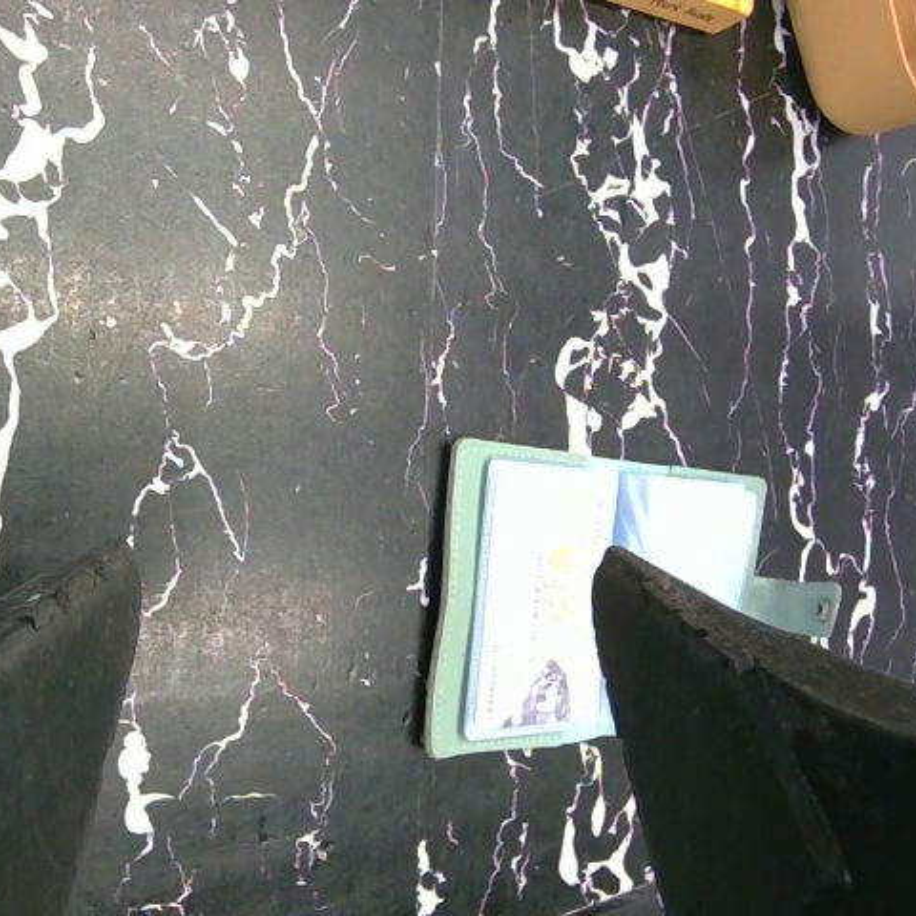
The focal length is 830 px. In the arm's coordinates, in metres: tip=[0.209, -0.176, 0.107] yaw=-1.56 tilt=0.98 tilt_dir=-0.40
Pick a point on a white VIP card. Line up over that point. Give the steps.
White VIP card: pixel (550, 504)
Spot straight below the gripper: (192, 527)
Error right in the picture: about 0.123 m
Error up in the picture: about 0.004 m
Picture right, in the arm's axes = (cos(yaw), sin(yaw)) = (cos(-1.56), sin(-1.56)) = (0.011, -1.000)
Picture up, in the arm's axes = (-sin(yaw), cos(yaw)) = (1.000, 0.011)
Move = error right * picture right + error up * picture up = 0.123 * (0.011, -1.000) + 0.004 * (1.000, 0.011) = (0.005, -0.123) m
Target = tip + move = (0.209, -0.176) + (0.005, -0.123) = (0.214, -0.299) m
Length of the move = sqrt(0.005^2 + (-0.123)^2) = 0.123 m
Lined up before the move (within 0.02 m)? 0.123 >= 0.02, so no
